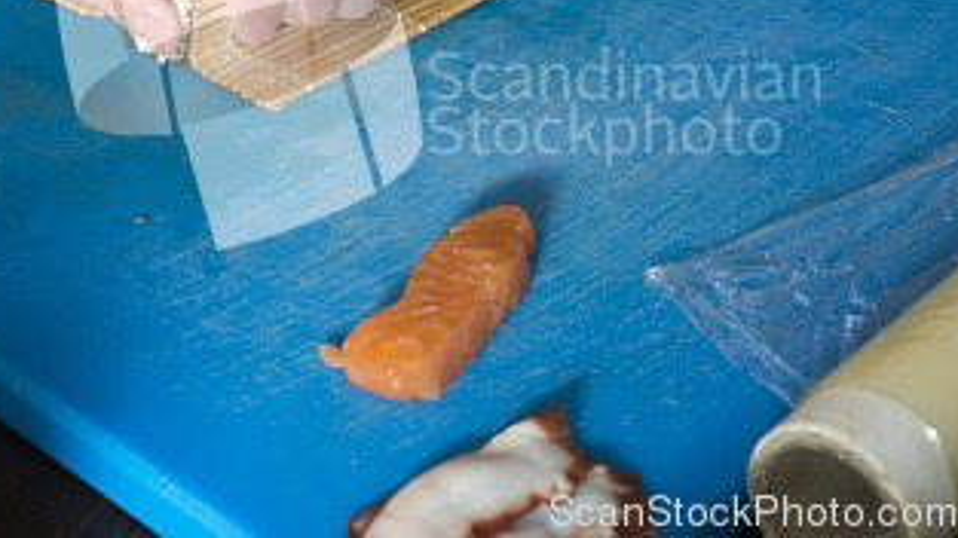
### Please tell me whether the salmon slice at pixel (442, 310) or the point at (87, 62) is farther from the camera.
The point at (87, 62).

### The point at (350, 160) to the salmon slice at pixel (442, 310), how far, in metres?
0.112 m.

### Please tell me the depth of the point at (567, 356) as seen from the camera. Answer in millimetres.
805 mm.

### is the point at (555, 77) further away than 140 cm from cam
No.

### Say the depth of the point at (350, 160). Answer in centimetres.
88.8 cm.

